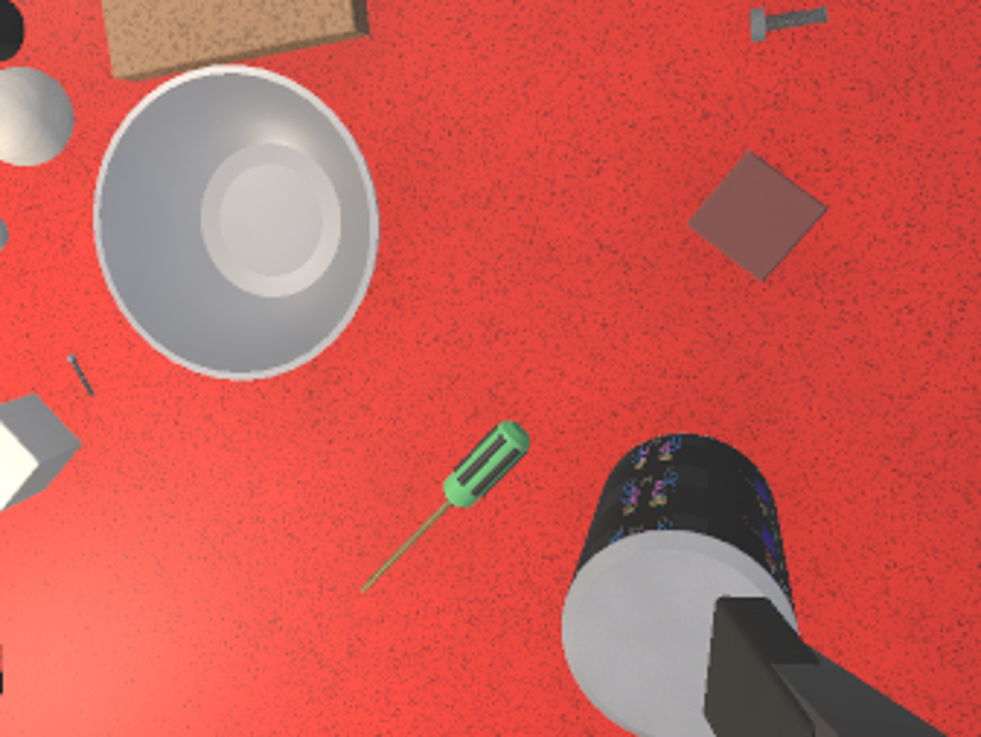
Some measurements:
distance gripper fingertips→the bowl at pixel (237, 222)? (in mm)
The fingertips are 342 millimeters from the bowl at pixel (237, 222).

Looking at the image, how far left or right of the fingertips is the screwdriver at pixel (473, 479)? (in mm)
Should be 45 millimeters to the right.

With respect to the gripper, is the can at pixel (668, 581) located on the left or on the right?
Right for the can at pixel (668, 581).

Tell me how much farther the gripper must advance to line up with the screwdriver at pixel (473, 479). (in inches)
11.3 inches along the approach axis.

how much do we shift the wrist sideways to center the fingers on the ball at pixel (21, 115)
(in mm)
For the ball at pixel (21, 115): 144 millimeters to the left.

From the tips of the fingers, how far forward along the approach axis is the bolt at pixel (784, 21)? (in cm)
Still 27.1 centimeters.

